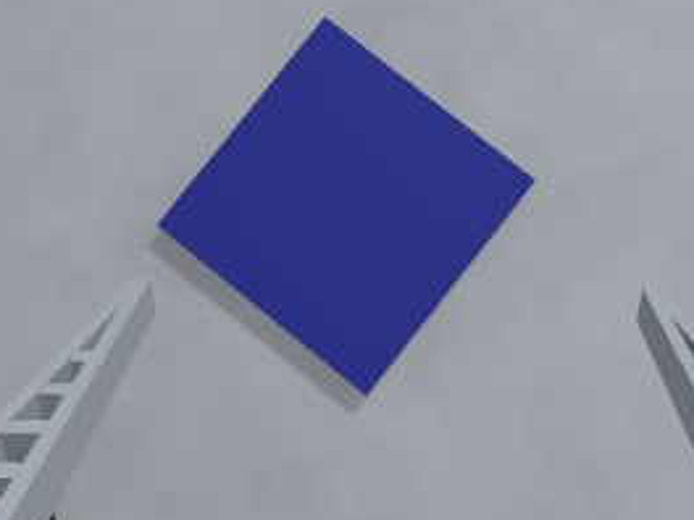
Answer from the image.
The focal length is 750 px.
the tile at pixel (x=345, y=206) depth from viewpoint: 23 cm
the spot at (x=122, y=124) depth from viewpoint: 25 cm
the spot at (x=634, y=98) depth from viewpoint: 22 cm
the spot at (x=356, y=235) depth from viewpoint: 23 cm
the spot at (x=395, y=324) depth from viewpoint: 23 cm
